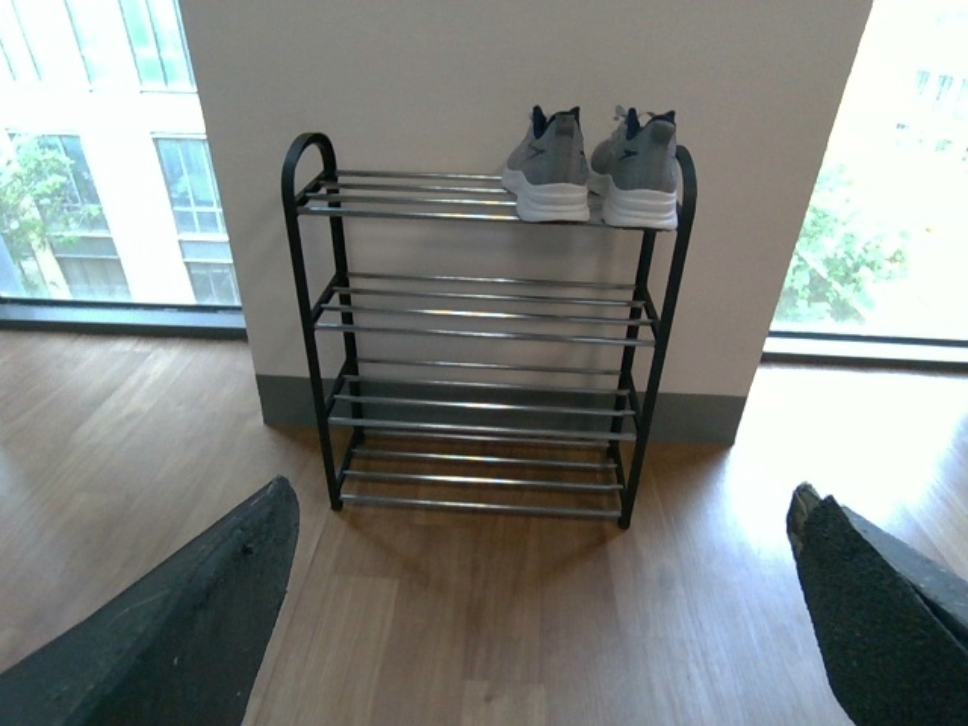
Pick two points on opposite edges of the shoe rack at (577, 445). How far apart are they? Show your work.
Actual size ≈ 50.0 cm
Edge pixels: (301, 324), (668, 337)
Size in the image = √((668 − 301)² + (337 − 324)²) = 367 px
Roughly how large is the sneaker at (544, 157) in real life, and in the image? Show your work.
Actual size ≈ 12.0 cm
Edge pixels: (543, 113), (546, 219)
Size in the image = √((546 − 543)² + (219 − 113)²) = 106 px
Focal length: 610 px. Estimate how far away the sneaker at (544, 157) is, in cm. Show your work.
Depth = focal length × actual size ÷ size in the image = 610 × 12.0 ÷ 106 = 69.1 cm
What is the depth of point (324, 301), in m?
0.917
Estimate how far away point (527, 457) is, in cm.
105.0
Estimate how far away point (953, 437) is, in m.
1.116
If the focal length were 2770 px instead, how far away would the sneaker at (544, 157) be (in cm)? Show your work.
Depth = focal length × actual size ÷ size in the image = 2770 × 12.0 ÷ 106 = 313.6 cm
